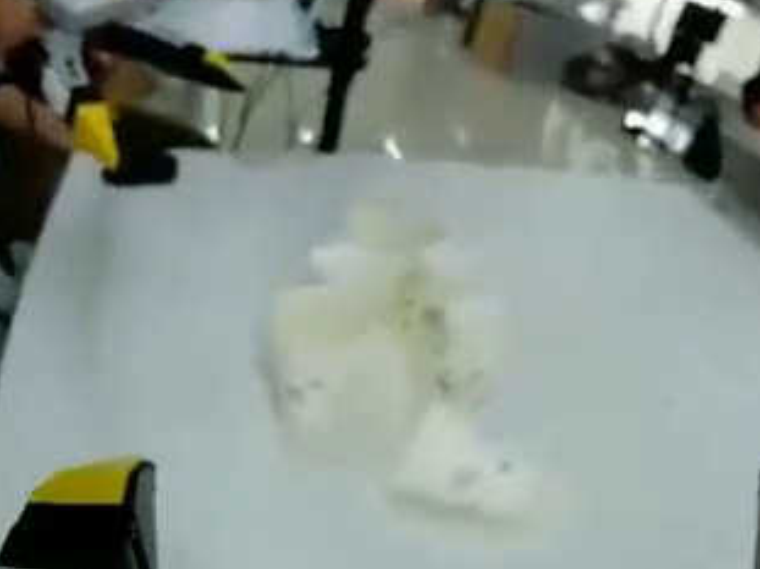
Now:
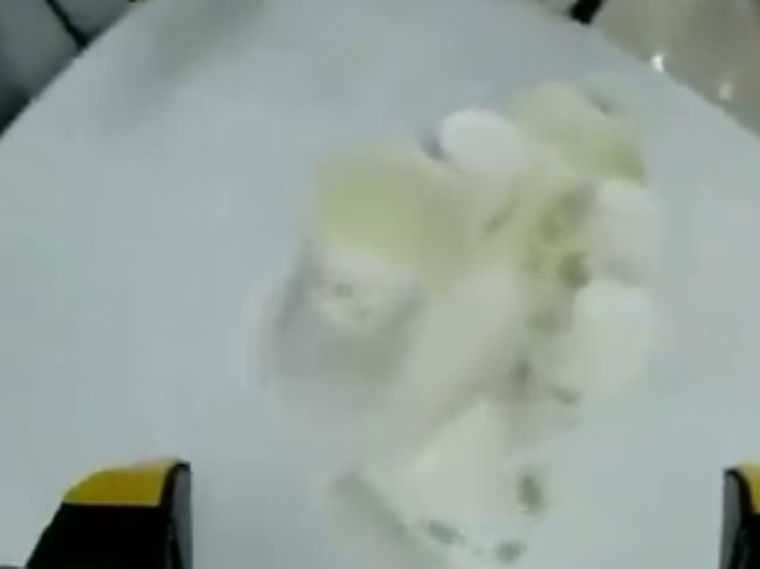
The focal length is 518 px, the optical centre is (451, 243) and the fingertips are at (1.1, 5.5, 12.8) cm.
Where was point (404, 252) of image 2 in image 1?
[335, 350]
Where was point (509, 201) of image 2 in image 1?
[375, 292]
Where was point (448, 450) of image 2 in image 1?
[427, 440]
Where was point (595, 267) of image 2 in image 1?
[444, 302]
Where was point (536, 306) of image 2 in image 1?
[424, 342]
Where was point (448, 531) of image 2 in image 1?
[463, 472]
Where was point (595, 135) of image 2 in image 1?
[400, 227]
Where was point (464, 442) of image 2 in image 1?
[435, 429]
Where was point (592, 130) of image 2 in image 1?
[397, 225]
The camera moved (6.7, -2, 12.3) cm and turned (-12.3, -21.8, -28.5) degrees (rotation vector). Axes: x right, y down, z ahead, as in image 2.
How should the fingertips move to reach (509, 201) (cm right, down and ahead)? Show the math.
Same point in image 1: (375, 292)
Lens distortion: small
Without the rotation = (375, 292) rotated by (12.3, 21.8, 28.5) degrees = (581, 190)
Disparity in x = 581 − 509 = 72 px
Pixels from centre = 581 − 451 = 130 px
Depth = (focal length × move right − pixels from centre × move ahead) ÷ disparity = (518 × 6.7 − 130 × 12.3) ÷ 72 = (3470.6 − 1599) ÷ 72 = 1871.6 ÷ 72 = 26.0 cm
Right of the camera = (x − centre x) × depth ÷ focal length = (509 − 451) × 26.0 ÷ 518 = 2.9 cm
Down from the camera = (y − centre y) × depth ÷ focal length = (201 − 243) × 26.0 ÷ 518 = -2.1 cm
Offset = (right, down, depth) − fingertips = (2.9, -2.1, 26.0) − (1.1, 5.5, 12.8) = (1.8, -7.6, 13.2) cm
Between the fingers? no
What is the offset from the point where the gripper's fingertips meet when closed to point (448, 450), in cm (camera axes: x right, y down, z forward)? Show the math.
Same point in image 1: (427, 440)
Lens distortion: small
Without the rotation = (427, 440) rotated by (12.3, 21.8, 28.5) degrees = (555, 341)
Disparity in y = 341 − 450 = -109 px
Pixels from centre = 341 − 243 = 98 px
Depth = (focal length × move down − pixels from centre × move ahead) ÷ disparity = (518 × (-2) − 98 × 12.3) ÷ (-109) = (-1036 − 1205.4) ÷ (-109) = -2241.4 ÷ (-109) = 20.6 cm
Right of the camera ≈ -0.1 cm
Down from the camera ≈ 8.7 cm
Offset = (right, down, depth) − fingertips = (-0.1, 8.7, 20.6) − (1.1, 5.5, 12.8) = (-1.2, 3.2, 7.8) cm
Between the fingers? no
